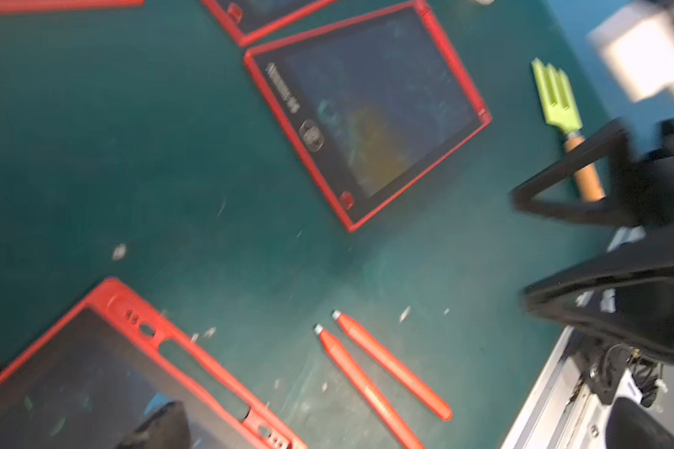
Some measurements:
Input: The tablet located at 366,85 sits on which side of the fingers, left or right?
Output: Going by the photo, left.
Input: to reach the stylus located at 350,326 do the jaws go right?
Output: No.
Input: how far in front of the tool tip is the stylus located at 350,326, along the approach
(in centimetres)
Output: 14 centimetres from the fingertips.
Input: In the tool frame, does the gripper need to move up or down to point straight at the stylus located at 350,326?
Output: It's down.
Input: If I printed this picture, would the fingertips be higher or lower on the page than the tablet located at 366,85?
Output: The fingertips are lower in the picture.
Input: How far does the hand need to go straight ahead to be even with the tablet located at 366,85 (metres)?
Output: About 0.28 metres.
